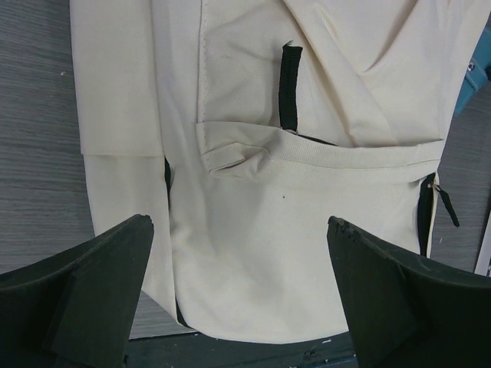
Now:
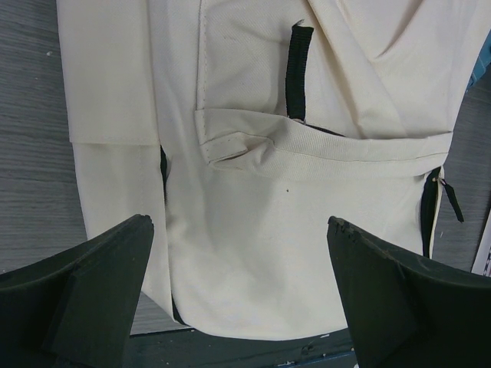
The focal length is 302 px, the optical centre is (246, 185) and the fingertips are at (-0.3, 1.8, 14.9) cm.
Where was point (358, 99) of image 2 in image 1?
[348, 110]
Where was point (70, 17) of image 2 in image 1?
[82, 40]
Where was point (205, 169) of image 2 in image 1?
[206, 177]
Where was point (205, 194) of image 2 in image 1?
[207, 201]
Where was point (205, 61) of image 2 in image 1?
[204, 79]
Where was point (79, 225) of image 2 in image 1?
[89, 232]
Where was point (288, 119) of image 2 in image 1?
[282, 130]
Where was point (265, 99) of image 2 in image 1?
[260, 112]
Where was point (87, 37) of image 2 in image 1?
[98, 58]
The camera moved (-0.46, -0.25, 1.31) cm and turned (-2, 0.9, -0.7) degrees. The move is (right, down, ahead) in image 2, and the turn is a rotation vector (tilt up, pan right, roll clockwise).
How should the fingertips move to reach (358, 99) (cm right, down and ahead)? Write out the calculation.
In image 1: (348, 110)
Lens distortion: small
With the camera's turn undone = (348, 110) rotated by (2, -0.9, 0.7) degrees = (345, 100)
Parallax in x = 345 - 358 = -13 px
Pixels from centre = 345 - 246 = 99 px
Depth = (focal length * move right - pixels from centre * move ahead) / parallax = (302 * (-0.46) - 99 * 1.31) / (-13) = (-138.92 - 129.69) / (-13) = -268.61 / (-13) = 20.7 cm
Right of the camera = (x - centre x) * depth / focal length = (358 - 246) * 20.7 / 302 = 7.7 cm
Down from the camera = (y - centre y) * depth / focal length = (99 - 185) * 20.7 / 302 = -5.9 cm
From the fingertips = (right, down, depth) - fingertips = (7.7, -5.9, 20.7) - (-0.3, 1.8, 14.9) = (8.0, -7.7, 5.8) cm
Between the fingers? no
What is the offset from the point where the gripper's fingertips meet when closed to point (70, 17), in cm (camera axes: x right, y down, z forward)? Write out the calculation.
In image 1: (82, 40)
Lens distortion: small
With the camera's turn undone = (82, 40) rotated by (2, -0.9, 0.7) degrees = (75, 23)
Parallax in y = 23 - 17 = 6 px, too small to triangulate
Depth ≈ 17.4 cm
Right of the camera ≈ -10.3 cm
Down from the camera ≈ -9.8 cm
From the fingertips = (right, down, depth) - fingertips = (-10.3, -9.8, 17.4) - (-0.3, 1.8, 14.9) = (-10.0, -11.6, 2.5) cm
Between the fingers? no
